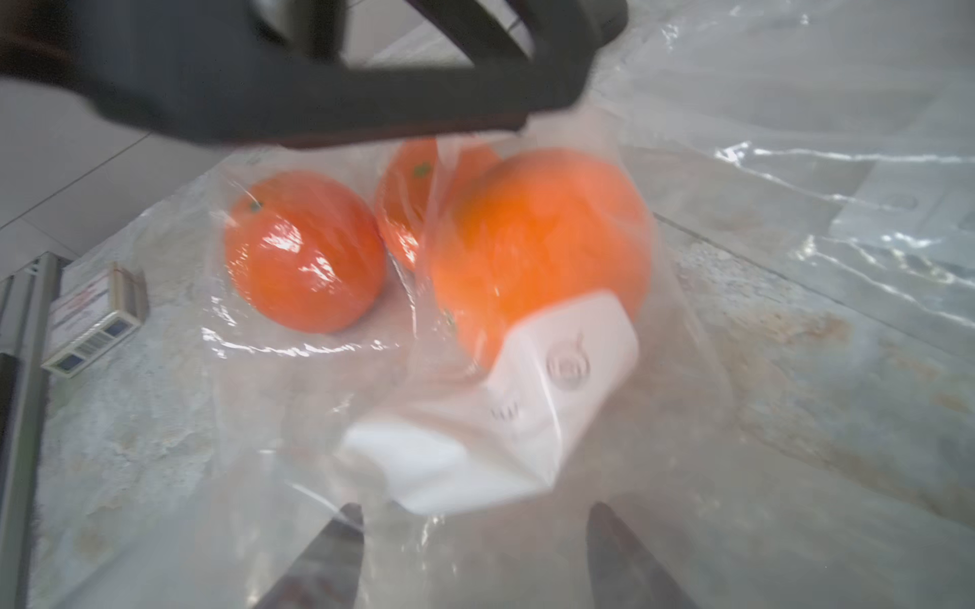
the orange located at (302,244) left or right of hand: left
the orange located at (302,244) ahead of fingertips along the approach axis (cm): 9.2
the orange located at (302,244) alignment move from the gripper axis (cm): 8.2 to the left, 4.5 up
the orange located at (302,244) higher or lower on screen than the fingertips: higher
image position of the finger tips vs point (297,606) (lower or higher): higher
